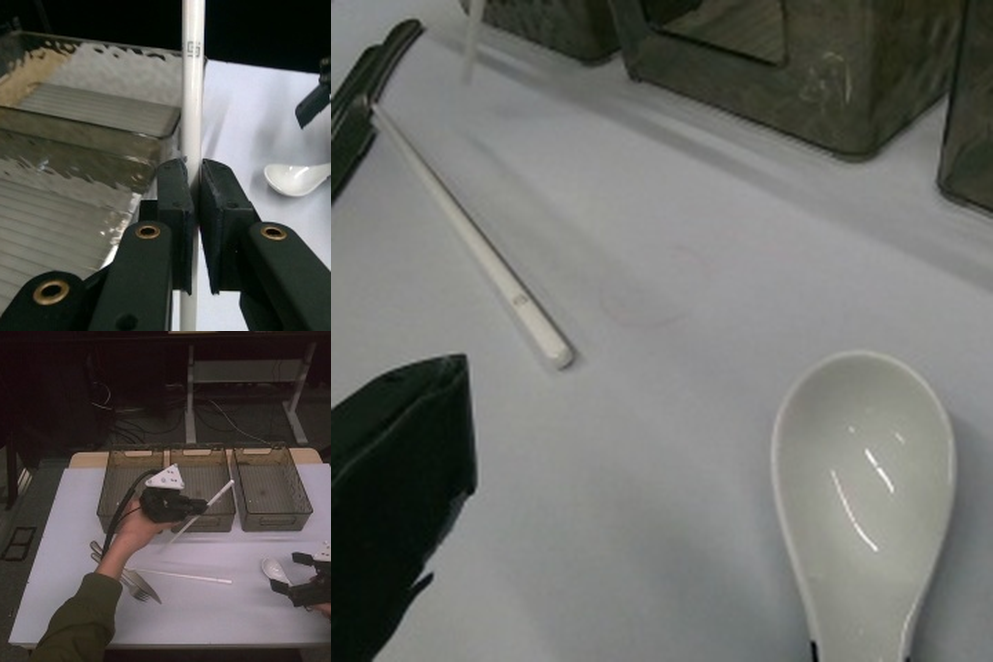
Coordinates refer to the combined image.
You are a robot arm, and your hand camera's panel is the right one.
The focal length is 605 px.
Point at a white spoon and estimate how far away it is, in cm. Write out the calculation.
Pixel: (864, 483)
Edges: (775, 507), (953, 507)
Apparent size = 953 - 775 = 178 px
Real size ≈ 4.0 cm
Depth = focal length · real size / apparent size = 605 · 4.0 / 178 = 13.6 cm
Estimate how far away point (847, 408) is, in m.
0.153
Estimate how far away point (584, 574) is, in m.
0.151
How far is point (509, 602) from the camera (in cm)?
14.9
